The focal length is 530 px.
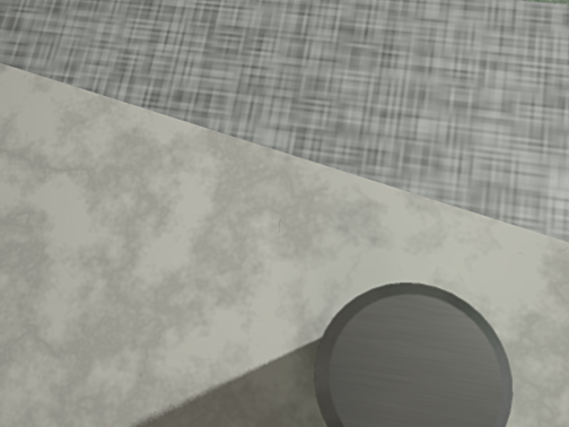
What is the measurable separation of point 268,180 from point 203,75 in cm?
8.1

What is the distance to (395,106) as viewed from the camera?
0.312 metres

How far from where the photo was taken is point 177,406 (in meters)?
0.270

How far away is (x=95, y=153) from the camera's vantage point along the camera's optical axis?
0.314 meters

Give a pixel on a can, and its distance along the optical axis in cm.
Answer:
(413, 383), 14.0 cm

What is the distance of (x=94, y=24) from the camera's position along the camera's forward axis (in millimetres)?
341

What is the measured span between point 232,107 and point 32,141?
4.89 inches

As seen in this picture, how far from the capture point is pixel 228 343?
0.910ft

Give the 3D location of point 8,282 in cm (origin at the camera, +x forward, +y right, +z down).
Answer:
(29.4, -15.7, 3.9)

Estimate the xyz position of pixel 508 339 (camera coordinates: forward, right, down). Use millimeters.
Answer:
(270, 113, 64)

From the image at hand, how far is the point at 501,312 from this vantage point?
274mm

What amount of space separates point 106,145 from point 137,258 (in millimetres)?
73

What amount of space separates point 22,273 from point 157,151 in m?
0.104

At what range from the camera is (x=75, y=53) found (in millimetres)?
336

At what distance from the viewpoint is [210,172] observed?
306 mm
